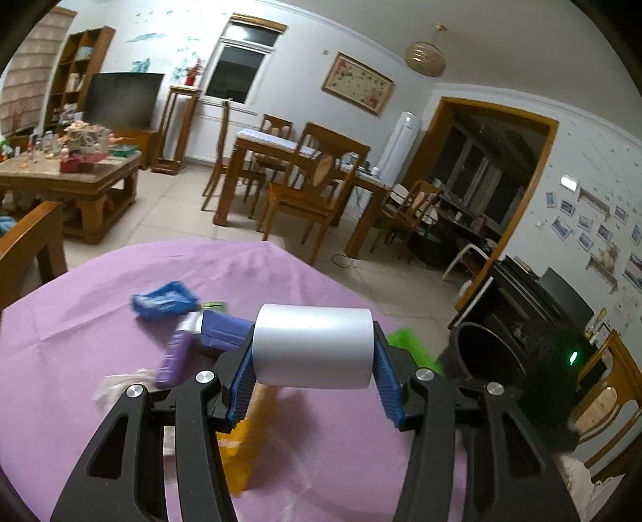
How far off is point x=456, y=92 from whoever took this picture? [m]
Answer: 2.65
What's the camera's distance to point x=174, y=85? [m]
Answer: 2.03
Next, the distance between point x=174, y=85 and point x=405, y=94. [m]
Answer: 3.48
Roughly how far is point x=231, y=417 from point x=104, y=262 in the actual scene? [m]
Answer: 0.35
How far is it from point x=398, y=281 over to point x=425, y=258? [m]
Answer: 1.09
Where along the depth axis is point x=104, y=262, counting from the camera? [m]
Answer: 0.26
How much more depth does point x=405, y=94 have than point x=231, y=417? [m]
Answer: 3.07
